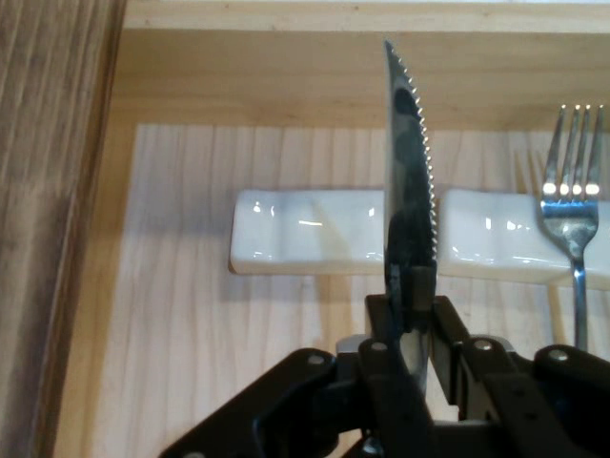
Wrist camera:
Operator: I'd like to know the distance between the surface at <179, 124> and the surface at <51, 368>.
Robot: Just about 183 mm.
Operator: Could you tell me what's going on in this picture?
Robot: A black gripper holds a serrated knife upright over a pale wooden surface, with glossy white rests and a fork nearby.
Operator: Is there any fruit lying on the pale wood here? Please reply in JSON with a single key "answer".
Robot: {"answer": "no"}
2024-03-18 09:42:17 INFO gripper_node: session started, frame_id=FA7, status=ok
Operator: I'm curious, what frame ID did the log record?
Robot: FA7
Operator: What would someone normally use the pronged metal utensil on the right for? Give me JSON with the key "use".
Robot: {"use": "picking up and eating food"}
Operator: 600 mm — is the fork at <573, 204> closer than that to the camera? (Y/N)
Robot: Y
